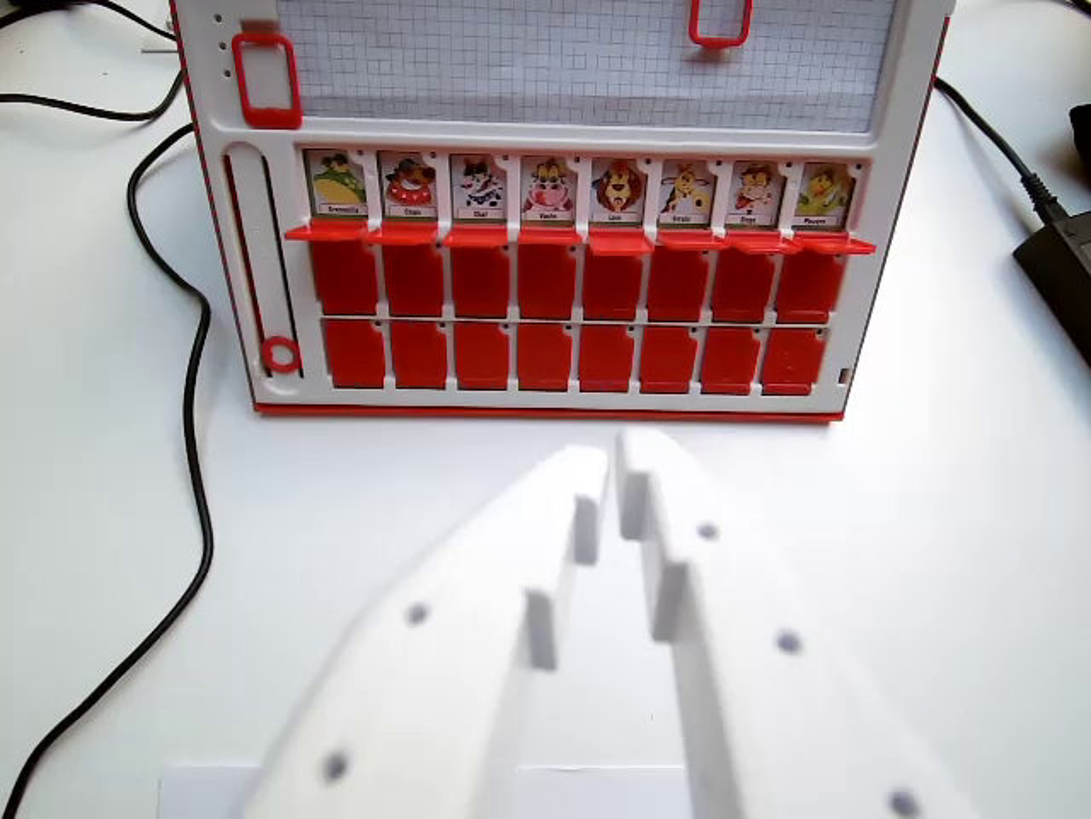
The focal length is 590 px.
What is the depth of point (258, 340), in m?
0.29
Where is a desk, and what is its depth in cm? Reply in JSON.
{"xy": [955, 444], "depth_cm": 32.3}
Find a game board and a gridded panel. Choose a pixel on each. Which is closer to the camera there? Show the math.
Game board: at (563, 205), depth ≈ 27.4 cm
Gridded panel: at (580, 58), depth ≈ 24.5 cm
Comparison: 24.5 < 27.4
Closer: gridded panel
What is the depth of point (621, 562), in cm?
30.0
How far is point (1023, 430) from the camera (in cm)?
32.7
